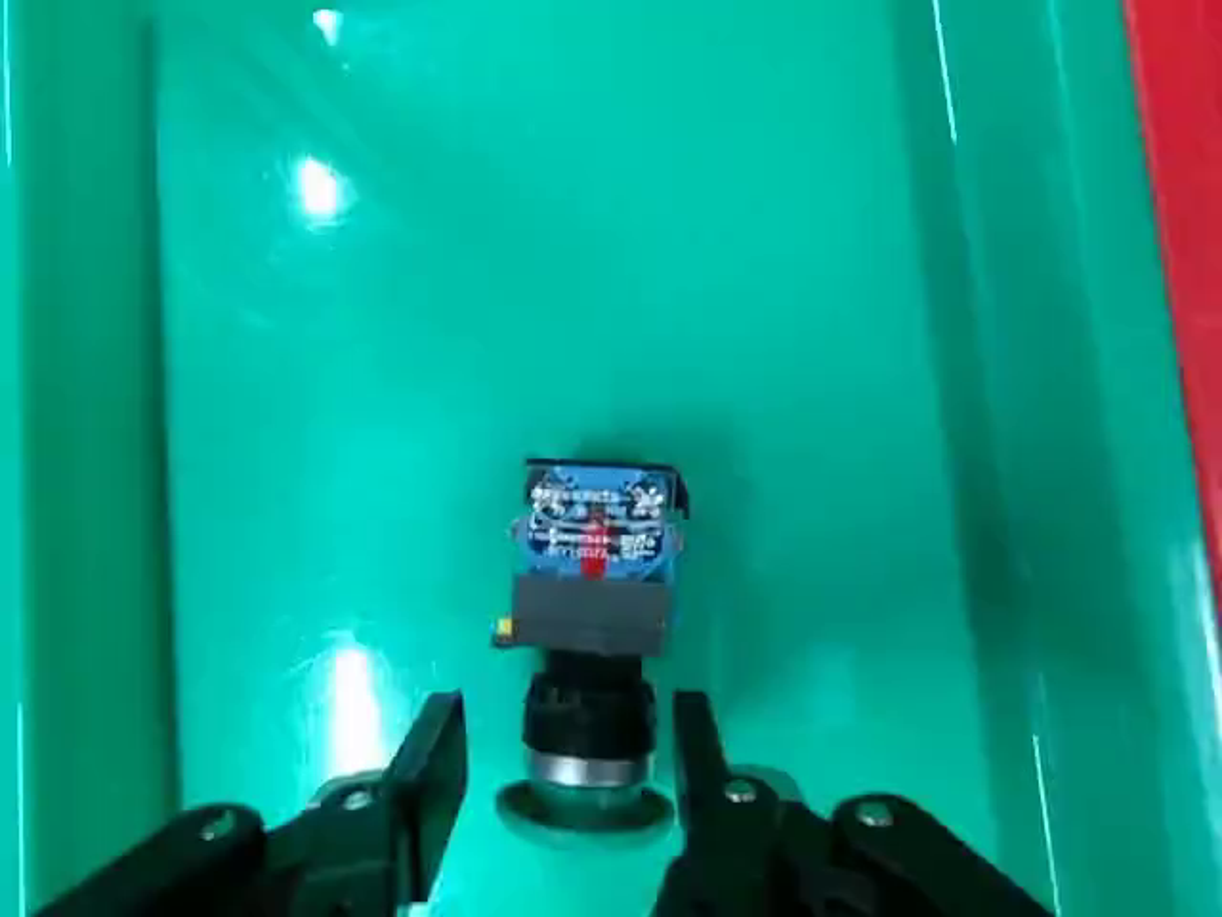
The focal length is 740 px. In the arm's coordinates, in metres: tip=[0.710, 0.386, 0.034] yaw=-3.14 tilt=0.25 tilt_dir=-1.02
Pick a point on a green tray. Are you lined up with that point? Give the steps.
Green tray: pixel (251, 383)
Where the gripper would land: (572, 721)
Gap right in the picture: about -0.092 m
Gap up in the picture: about 0.079 m
Picture right, in the arm's axes = (cos(yaw), sin(yaw)) = (cos(-3.14), sin(-3.14)) = (-1.000, -0.002)
Picture up, in the arm's axes = (-sin(yaw), cos(yaw)) = (0.002, -1.000)
Move = gap right * picture right + gap up * picture up = -0.092 * (-1.000, -0.002) + 0.079 * (0.002, -1.000) = (0.092, -0.079) m
Goal = tip + move = (0.710, 0.386) + (0.092, -0.079) = (0.802, 0.307) m
Length of the move = sqrt(0.092^2 + (-0.079)^2) = 0.121 m
Lined up (within 0.02 m)? 0.121 >= 0.02, so no
